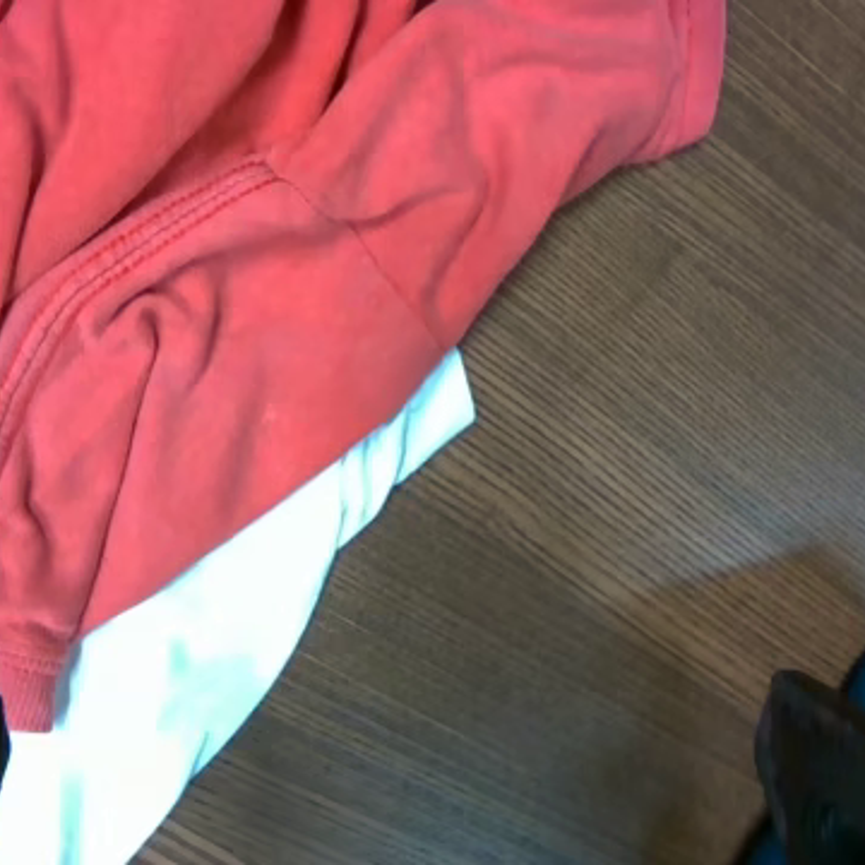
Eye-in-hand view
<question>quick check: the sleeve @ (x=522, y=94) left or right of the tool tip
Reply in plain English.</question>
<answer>To reach the sleeve @ (x=522, y=94), the hand has to go right.</answer>
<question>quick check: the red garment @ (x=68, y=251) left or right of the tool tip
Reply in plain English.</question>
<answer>To reach the red garment @ (x=68, y=251), the hand has to go left.</answer>
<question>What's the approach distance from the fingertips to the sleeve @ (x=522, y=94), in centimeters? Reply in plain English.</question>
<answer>In the gripper's forward direction, the gap from the tips to the sleeve @ (x=522, y=94) measures 13.6 cm.</answer>
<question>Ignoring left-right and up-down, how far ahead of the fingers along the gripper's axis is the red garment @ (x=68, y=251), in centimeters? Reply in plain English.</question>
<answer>The along-axis distance from the fingertips to the red garment @ (x=68, y=251) works out to 10.4 cm.</answer>
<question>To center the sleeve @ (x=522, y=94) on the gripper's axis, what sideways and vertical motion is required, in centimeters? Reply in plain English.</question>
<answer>The in-plane displacement from the gripper axis to the sleeve @ (x=522, y=94) amounts to 3.3 cm right and 6.3 cm up.</answer>
